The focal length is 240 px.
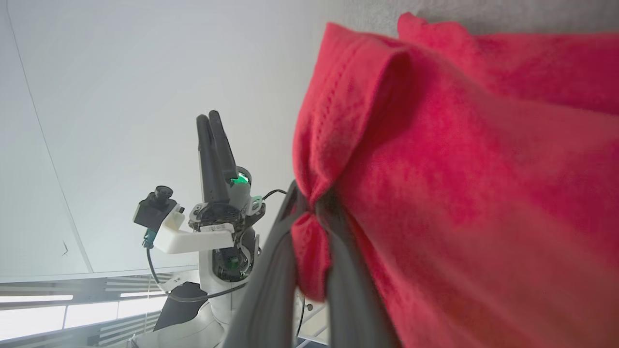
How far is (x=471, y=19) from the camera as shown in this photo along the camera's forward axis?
125 millimetres

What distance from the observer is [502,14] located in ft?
0.356

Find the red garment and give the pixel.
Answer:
(459, 169)
